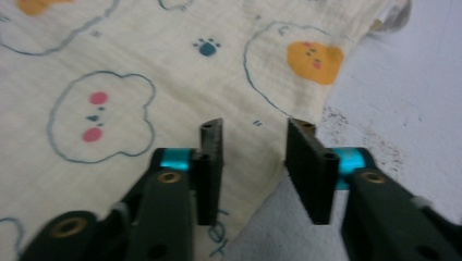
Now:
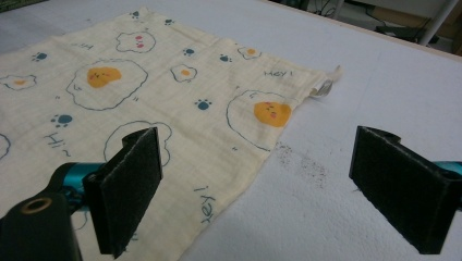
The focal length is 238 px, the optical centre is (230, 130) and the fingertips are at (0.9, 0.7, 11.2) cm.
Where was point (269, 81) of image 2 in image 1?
[305, 9]
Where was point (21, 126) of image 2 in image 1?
out of view
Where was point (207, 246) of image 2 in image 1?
out of view
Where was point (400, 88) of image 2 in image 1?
out of view
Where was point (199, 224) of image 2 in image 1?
[208, 259]
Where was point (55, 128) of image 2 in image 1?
out of view
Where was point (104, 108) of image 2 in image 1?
[45, 50]
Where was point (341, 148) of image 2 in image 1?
[420, 116]
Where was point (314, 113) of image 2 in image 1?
[374, 60]
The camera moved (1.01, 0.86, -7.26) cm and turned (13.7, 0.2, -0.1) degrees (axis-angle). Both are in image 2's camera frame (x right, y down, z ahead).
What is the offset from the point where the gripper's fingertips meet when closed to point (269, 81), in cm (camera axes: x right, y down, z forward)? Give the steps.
In image 1: (305, 9)
Lens distortion: small
With the camera's turn undone = (305, 9) rotated by (-13.7, -0.2, 0.1) degrees = (298, 74)
Shift in x = 298 - 269 = 29 px
Pixels from centre = 298 - 230 = 68 px
Depth = (focal length · move right - pixels from centre · move ahead) / shift = (238 · 1.01 - 68 · (-7.26)) / 29 = (240.38 - (-493.68)) / 29 = 734.06 / 29 = 25.3 cm
Right of the camera = (x - centre x) · depth / focal length = (269 - 230) · 25.3 / 238 = 4.1 cm
Down from the camera = (y - centre y) · depth / focal length = (81 - 130) · 25.3 / 238 = -5.2 cm
From the fingertips = (right, down, depth) - fingertips = (4.1, -5.2, 25.3) - (0.9, 0.7, 11.2) = (3.2, -5.9, 14.1) cm
Between the fingers? no
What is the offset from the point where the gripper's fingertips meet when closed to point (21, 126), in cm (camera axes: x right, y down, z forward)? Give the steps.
In image 1: out of view, so can't triangulate
Depth ≈ 19.3 cm
Right of the camera ≈ -17.2 cm
Down from the camera ≈ -0.3 cm
From the fingertips = (right, down, depth) - fingertips = (-17.2, -0.3, 19.3) - (0.9, 0.7, 11.2) = (-18.1, -1.0, 8.1) cm
Between the fingers? no
